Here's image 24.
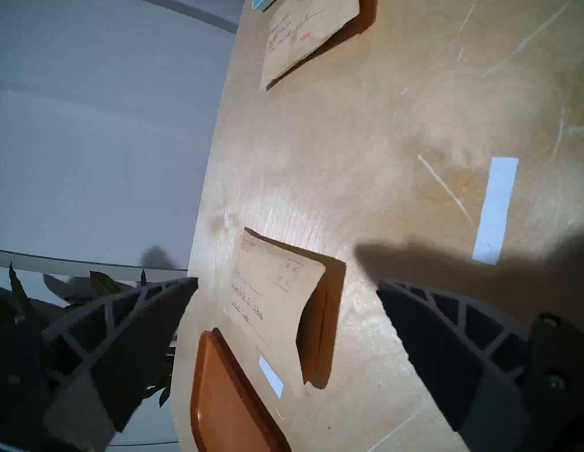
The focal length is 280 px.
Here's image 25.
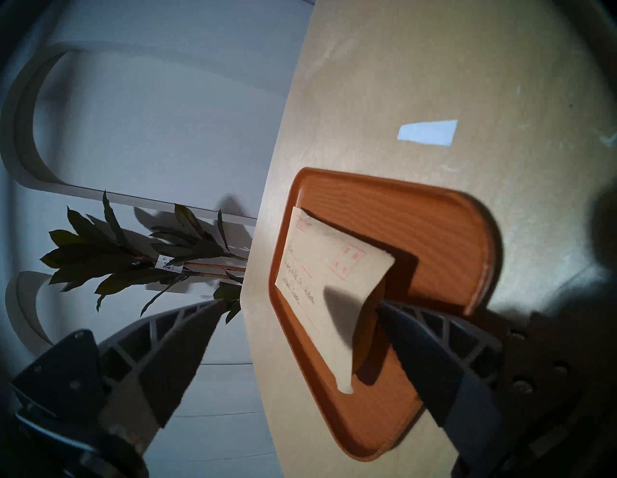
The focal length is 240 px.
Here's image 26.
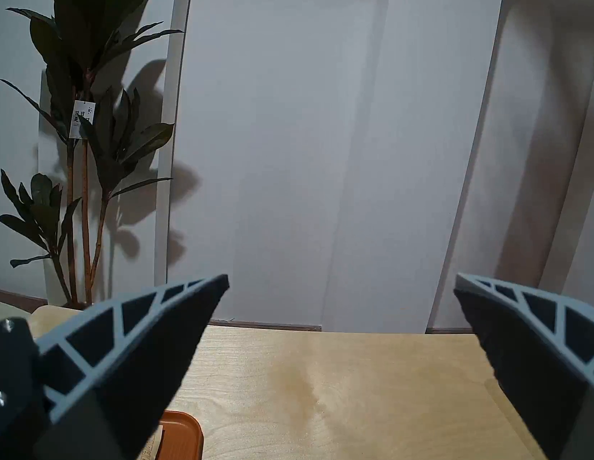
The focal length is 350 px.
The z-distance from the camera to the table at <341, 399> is 506 millimeters.
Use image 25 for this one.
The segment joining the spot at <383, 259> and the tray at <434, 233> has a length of 29 millimeters.
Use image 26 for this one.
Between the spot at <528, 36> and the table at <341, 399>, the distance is 1904 millimeters.
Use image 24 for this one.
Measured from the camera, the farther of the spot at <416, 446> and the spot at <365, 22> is the spot at <365, 22>.
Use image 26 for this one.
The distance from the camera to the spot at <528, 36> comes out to 1460 millimeters.
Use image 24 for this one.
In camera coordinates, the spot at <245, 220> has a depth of 330 millimeters.
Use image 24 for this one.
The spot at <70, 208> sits 1267 millimeters from the camera.
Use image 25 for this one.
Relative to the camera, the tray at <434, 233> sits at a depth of 116 millimeters.
